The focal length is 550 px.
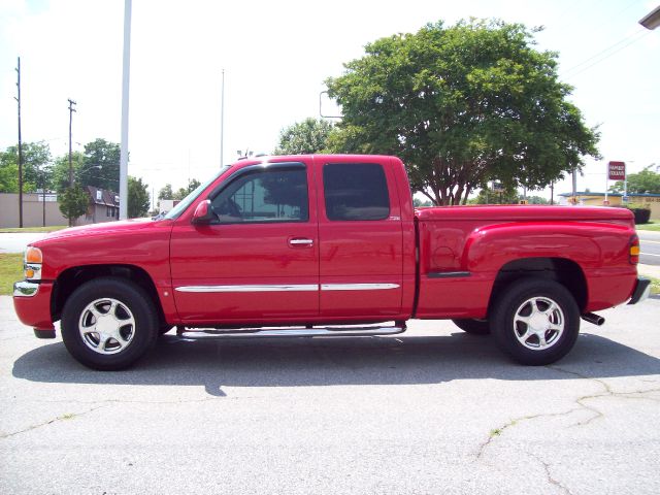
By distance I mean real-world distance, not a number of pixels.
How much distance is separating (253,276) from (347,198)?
3.78ft

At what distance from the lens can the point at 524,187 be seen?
1039 inches

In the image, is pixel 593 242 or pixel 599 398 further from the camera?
pixel 593 242

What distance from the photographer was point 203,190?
5238 millimetres

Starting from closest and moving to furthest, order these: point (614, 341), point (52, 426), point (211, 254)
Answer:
point (52, 426)
point (211, 254)
point (614, 341)

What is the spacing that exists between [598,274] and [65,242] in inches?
199

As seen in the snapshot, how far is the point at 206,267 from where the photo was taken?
500 centimetres

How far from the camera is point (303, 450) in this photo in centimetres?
345

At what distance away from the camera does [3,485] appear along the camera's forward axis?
2982 millimetres

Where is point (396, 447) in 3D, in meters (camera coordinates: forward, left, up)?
(3.49, -0.42, -1.27)

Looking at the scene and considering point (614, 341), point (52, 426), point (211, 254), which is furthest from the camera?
point (614, 341)

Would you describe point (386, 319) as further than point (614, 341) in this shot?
No

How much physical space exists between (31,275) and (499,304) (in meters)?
4.41

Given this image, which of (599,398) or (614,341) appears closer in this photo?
(599,398)

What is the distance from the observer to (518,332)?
17.6 ft

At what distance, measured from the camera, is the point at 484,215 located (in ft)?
17.2

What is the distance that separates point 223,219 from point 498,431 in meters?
2.96

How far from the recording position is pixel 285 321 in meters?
5.22

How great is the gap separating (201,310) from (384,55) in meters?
22.1

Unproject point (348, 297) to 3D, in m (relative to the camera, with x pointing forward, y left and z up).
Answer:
(5.12, -0.17, -0.47)

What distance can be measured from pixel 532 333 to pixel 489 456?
2244 mm

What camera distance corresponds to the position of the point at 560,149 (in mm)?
23359

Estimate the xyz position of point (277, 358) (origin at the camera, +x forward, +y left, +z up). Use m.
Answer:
(5.73, 0.54, -1.15)
